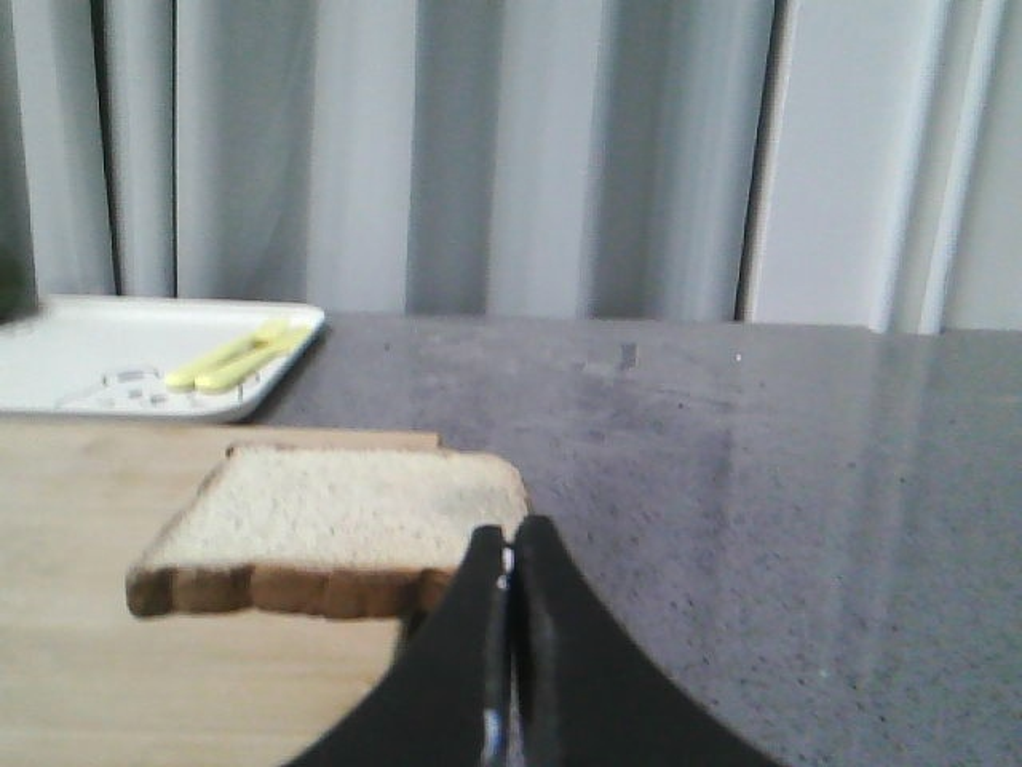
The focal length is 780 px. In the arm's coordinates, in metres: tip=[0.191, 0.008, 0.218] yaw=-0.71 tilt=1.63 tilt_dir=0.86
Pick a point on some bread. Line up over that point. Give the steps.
Bread: at (339, 526)
Spot straight below the gripper: below the image
Offset right in the image ≈ -0.068 m
Offset up in the image ≈ 0.167 m
Image right, in the arm's axes = (cos(yaw), sin(yaw)) = (cos(-0.71), sin(-0.71)) = (0.758, -0.652)
Image up, in the arm's axes = (-sin(yaw), cos(yaw)) = (0.652, 0.758)
Move = offset right × image right + offset up × image up = -0.068 × (0.758, -0.652) + 0.167 × (0.652, 0.758) = (0.057, 0.171) m
Target = tip + move = (0.191, 0.008) + (0.057, 0.171) = (0.248, 0.179) m
Distance to move = √(0.057² + 0.171²) = 0.180 m
Already lined up (within 0.02 m)? 0.180 ≥ 0.02, so no
